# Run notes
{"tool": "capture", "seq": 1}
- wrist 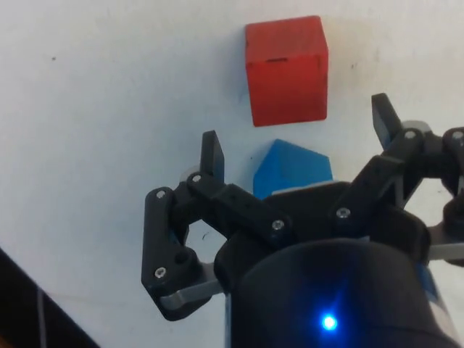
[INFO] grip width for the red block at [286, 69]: 4.8 cm
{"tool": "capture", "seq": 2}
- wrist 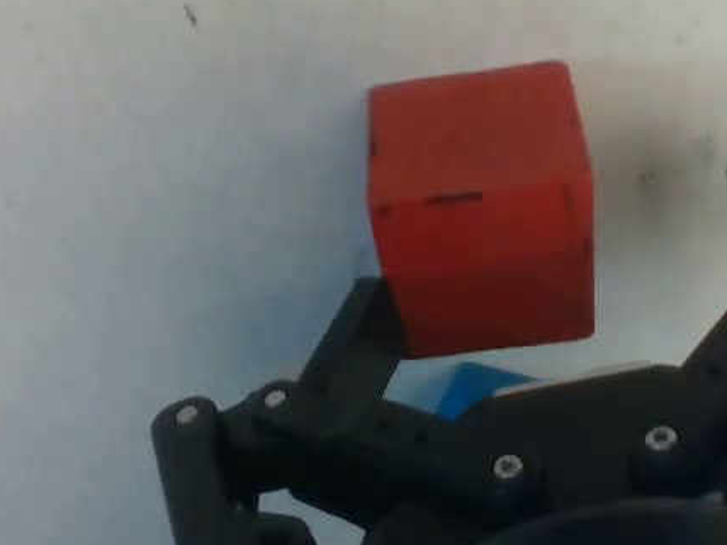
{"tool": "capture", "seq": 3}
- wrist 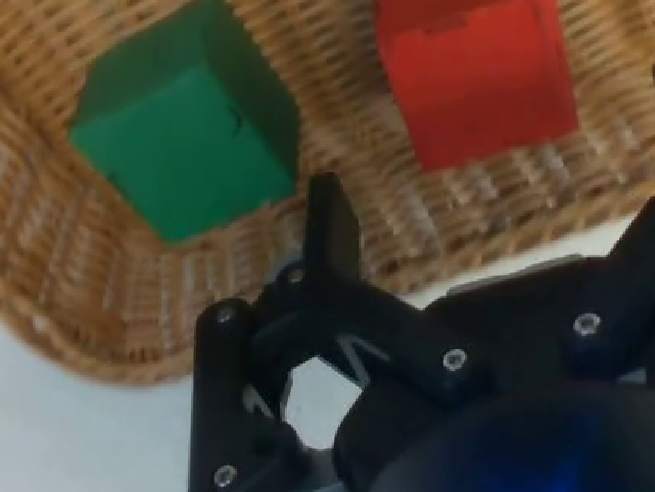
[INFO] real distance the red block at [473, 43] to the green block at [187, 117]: 8.4 cm
